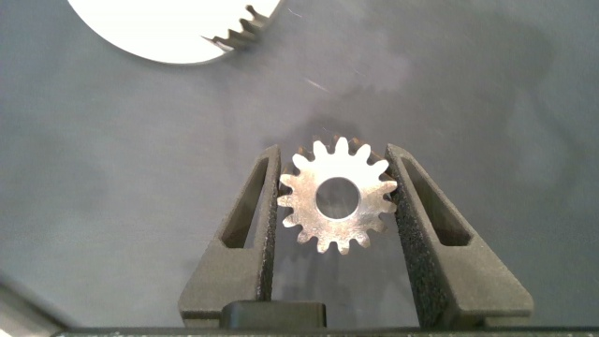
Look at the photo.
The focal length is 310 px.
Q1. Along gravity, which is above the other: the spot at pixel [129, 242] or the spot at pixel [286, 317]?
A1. It's the spot at pixel [286, 317].

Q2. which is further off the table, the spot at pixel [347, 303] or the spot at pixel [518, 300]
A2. The spot at pixel [518, 300] is higher.

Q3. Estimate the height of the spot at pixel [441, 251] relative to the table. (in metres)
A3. It's 0.121 metres up.

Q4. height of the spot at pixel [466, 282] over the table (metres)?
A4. It's 0.128 metres up.

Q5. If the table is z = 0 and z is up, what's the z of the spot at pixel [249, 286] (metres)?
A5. Its height is 0.132 metres.

